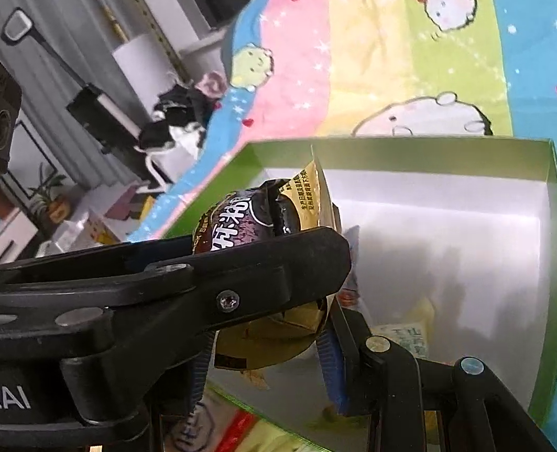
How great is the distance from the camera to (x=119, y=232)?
4.164 ft

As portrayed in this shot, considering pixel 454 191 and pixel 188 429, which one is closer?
pixel 188 429

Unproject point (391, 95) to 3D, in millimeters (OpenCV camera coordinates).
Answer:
(150, -167, 380)

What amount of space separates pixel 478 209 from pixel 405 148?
7.7cm

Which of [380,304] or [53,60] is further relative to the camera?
[53,60]

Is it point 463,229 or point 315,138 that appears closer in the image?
point 463,229

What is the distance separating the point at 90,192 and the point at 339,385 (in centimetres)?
236.2

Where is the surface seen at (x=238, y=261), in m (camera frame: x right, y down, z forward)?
(-0.009, 0.008, 0.072)

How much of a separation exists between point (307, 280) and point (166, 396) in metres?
0.05

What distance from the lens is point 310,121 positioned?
0.43m

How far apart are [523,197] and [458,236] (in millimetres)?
60

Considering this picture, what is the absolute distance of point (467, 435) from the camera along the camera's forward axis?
0.05 metres

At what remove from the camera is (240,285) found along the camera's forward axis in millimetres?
66

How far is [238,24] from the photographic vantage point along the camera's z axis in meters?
0.48

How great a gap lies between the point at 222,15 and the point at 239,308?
1.33 m

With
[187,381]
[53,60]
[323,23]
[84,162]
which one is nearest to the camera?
[187,381]

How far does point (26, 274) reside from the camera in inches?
3.43

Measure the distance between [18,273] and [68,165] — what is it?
92.25 inches

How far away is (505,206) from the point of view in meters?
0.20

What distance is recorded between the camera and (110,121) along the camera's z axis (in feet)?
3.62

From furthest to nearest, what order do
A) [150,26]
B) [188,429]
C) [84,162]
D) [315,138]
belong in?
1. [84,162]
2. [150,26]
3. [315,138]
4. [188,429]

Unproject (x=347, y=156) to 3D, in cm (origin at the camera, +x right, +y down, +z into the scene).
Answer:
(5.7, -5.6, 25.5)

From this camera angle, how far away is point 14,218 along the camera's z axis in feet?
4.90
